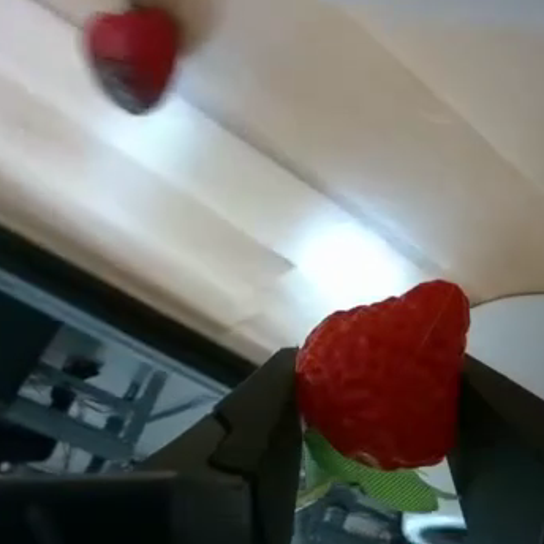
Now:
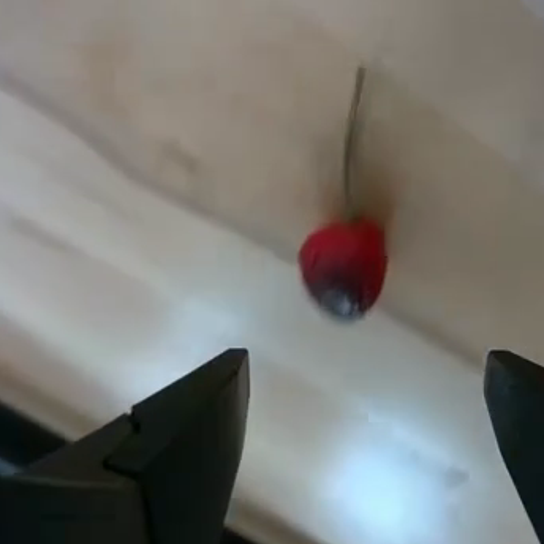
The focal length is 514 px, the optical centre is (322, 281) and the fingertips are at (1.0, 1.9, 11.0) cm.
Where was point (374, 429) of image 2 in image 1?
[210, 214]
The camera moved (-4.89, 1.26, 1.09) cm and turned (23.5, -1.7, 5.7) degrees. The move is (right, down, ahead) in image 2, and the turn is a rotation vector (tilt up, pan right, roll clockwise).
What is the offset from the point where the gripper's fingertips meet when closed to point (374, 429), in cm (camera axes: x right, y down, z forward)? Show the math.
In image 1: (210, 214)
Lens distortion: small
With the camera's turn undone = (210, 214) rotated by (-23.5, 1.7, -5.7) degrees = (227, 440)
Disparity in x = 227 - 374 = -147 px
Pixels from centre = 227 - 322 = -95 px
Depth = (focal length * move right - pixels from centre * move ahead) / disparity = (514 * (-4.89) - (-95) * 1.09) / (-147) = (-2513.46 - (-103.55)) / (-147) = -2409.91 / (-147) = 16.4 cm
Right of the camera = (x - centre x) * depth / focal length = (374 - 322) * 16.4 / 514 = 1.7 cm
Down from the camera = (y - centre y) * depth / focal length = (429 - 281) * 16.4 / 514 = 4.7 cm
Offset = (right, down, depth) - fingertips = (1.7, 4.7, 16.4) - (1.0, 1.9, 11.0) = (0.7, 2.8, 5.4) cm
Between the fingers? no
